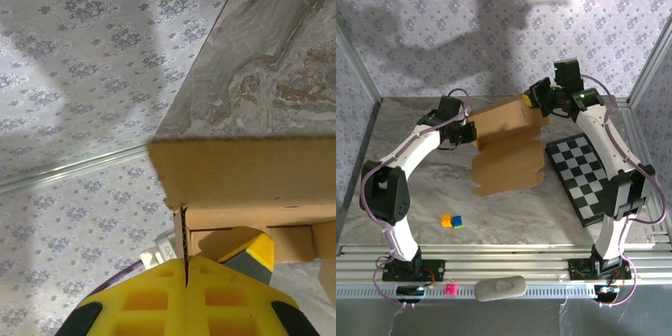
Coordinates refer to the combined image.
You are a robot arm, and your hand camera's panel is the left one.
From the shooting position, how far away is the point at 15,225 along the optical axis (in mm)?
693

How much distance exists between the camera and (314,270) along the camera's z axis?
43.8 cm

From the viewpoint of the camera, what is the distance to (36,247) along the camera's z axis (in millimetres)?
688

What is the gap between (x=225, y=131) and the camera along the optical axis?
1.766ft

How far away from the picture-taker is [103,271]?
710 mm

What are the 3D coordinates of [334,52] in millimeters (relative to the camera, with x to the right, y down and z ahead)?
(197, -137, 310)

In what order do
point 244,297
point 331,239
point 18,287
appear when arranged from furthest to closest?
point 18,287 > point 331,239 > point 244,297

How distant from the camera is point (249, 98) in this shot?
453 mm

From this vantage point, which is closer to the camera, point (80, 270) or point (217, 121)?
point (217, 121)

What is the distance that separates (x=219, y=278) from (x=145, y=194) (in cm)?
75.0

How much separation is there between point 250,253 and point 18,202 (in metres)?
0.638

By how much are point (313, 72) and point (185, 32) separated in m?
0.229

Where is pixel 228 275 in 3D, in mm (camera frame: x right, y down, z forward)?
(17, 30, 76)

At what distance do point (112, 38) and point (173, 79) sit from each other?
201 mm

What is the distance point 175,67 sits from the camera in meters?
0.551

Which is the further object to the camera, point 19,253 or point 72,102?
point 19,253

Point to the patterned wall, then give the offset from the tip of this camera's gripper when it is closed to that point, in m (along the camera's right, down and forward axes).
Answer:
(43, 105), offset (-0.226, -0.147, 0.403)

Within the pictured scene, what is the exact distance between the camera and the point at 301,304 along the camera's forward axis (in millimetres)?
490
